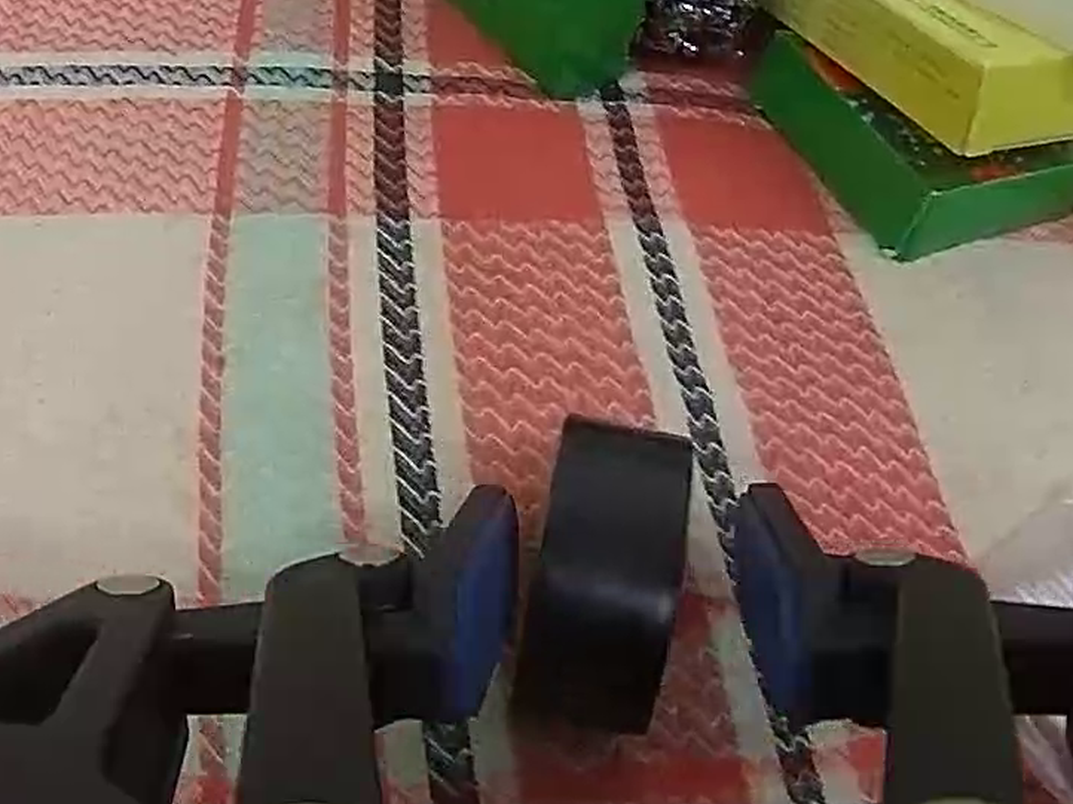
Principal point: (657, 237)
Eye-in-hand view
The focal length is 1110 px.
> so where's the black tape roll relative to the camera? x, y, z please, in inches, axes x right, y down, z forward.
(-0.1, 1.6, 5.0)
